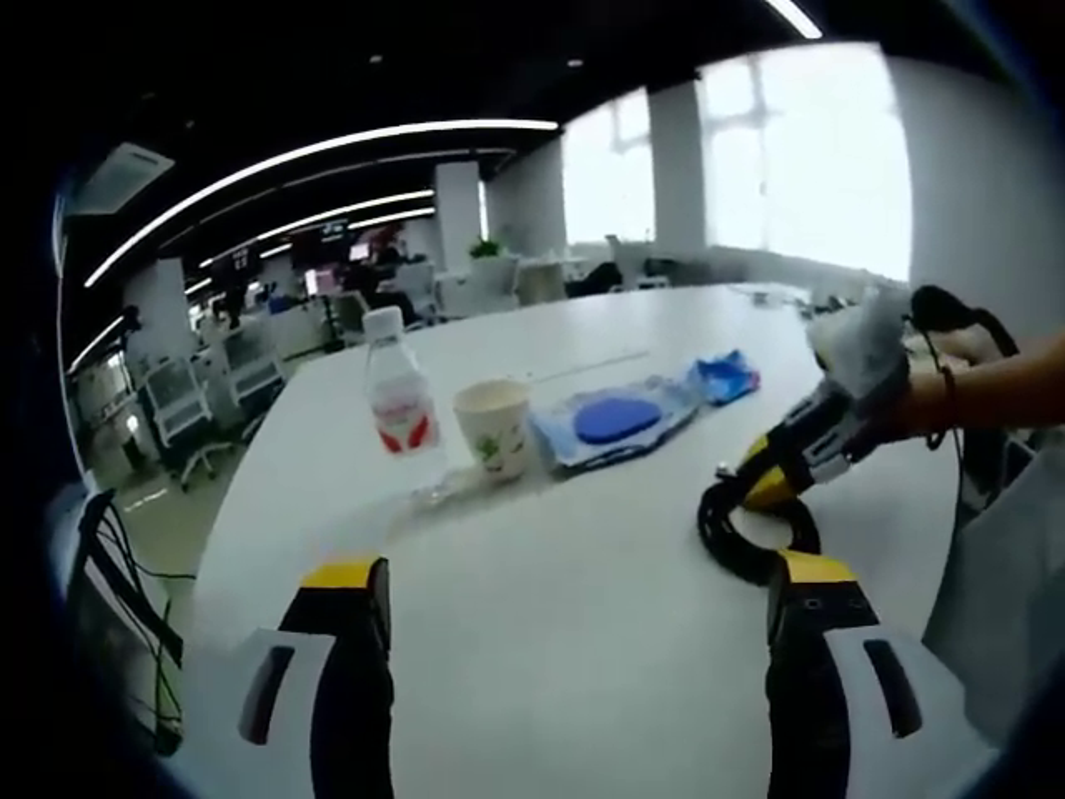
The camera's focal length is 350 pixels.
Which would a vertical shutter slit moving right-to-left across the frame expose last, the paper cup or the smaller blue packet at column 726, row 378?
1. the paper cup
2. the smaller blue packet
1.

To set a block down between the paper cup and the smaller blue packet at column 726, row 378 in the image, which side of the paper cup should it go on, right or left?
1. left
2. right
2.

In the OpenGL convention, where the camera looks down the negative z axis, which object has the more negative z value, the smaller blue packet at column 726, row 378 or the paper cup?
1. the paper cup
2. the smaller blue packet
2.

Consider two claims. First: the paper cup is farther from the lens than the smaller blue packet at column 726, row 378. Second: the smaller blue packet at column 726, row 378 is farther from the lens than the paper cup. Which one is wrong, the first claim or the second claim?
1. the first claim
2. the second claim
1.

